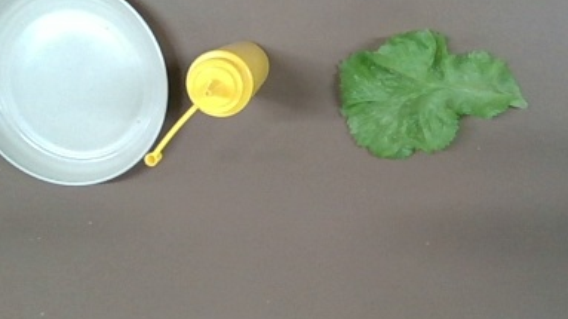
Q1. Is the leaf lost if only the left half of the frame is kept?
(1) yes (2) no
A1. 1

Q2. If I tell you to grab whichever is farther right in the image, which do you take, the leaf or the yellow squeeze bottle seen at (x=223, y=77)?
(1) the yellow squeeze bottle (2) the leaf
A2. 2

